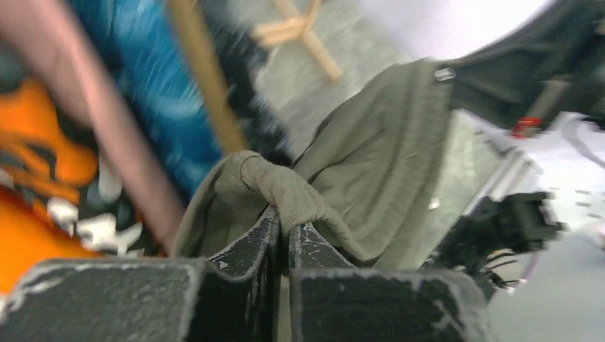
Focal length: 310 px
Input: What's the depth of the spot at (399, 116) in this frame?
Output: 10.7 inches.
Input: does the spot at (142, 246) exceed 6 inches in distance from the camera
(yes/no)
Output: Yes.
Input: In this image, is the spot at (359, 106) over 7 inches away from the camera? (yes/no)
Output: Yes.
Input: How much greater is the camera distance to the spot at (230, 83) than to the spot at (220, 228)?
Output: 3.7 inches.
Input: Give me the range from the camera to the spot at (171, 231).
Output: 11.7 inches.
